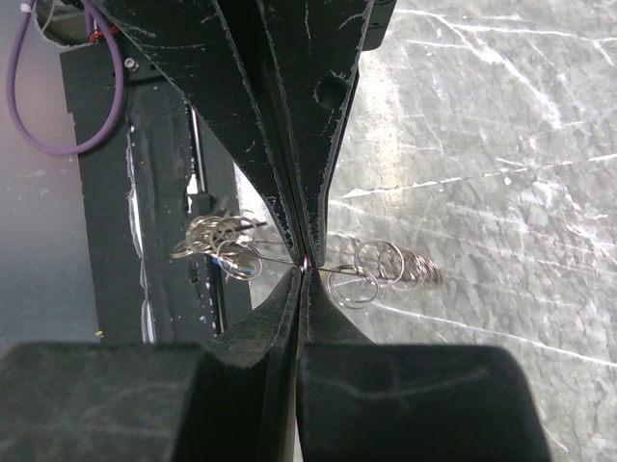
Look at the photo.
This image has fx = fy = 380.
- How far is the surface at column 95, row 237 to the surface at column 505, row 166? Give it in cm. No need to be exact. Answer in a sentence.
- The 3D distance between the surface at column 95, row 237 and the surface at column 505, row 166 comes to 40 centimetres.
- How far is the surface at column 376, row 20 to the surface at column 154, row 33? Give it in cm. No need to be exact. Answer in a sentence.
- The 3D distance between the surface at column 376, row 20 and the surface at column 154, row 33 comes to 7 centimetres.
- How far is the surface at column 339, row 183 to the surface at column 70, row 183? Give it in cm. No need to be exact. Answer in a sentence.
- The 3D distance between the surface at column 339, row 183 and the surface at column 70, row 183 comes to 27 centimetres.
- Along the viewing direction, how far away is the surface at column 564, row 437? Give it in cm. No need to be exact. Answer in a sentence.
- The surface at column 564, row 437 appears at a camera distance of 33 centimetres.
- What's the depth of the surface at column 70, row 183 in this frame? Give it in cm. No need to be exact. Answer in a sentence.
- The surface at column 70, row 183 appears at a camera distance of 38 centimetres.
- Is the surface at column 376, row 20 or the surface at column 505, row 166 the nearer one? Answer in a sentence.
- In the depth comparison of the surface at column 376, row 20 and the surface at column 505, row 166, the closer one is the surface at column 376, row 20.
